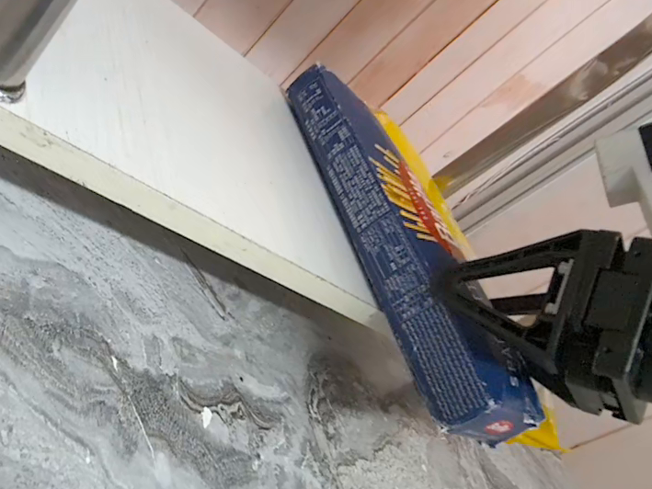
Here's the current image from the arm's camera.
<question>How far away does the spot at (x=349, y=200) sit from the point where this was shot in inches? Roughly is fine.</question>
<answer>17</answer>
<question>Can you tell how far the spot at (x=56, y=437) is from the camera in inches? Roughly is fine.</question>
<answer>9</answer>
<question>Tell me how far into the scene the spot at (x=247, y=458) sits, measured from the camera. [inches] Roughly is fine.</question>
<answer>13</answer>
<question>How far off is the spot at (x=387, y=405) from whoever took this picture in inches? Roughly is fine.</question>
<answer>20</answer>
